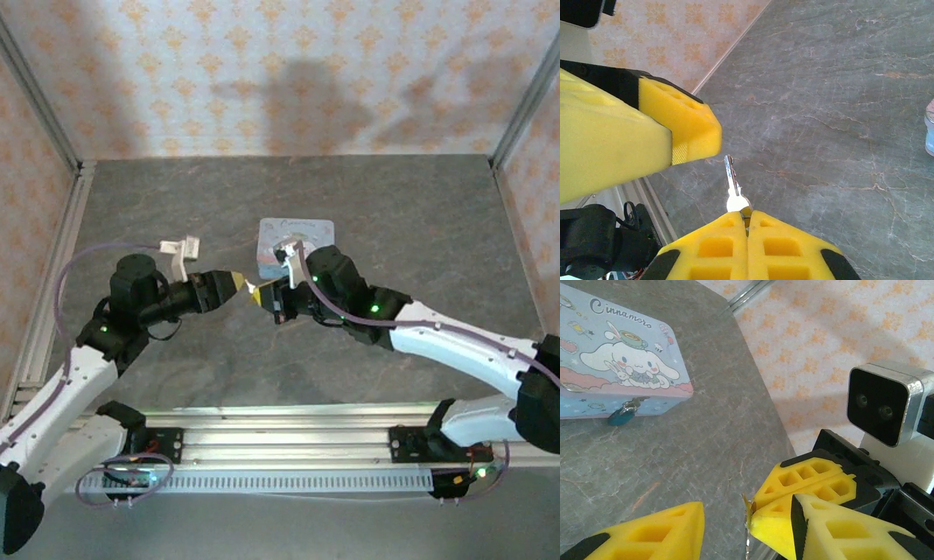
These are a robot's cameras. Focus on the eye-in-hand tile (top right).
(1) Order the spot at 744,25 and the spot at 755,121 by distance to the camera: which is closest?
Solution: spot at 755,121
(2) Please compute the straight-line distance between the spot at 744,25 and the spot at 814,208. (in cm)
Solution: 57.8
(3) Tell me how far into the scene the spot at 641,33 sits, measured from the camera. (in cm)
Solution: 52.8
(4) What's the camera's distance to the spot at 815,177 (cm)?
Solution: 30.7
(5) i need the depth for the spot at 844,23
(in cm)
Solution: 41.4
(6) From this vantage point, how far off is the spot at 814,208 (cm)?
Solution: 28.9
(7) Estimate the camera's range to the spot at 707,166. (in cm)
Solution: 42.6
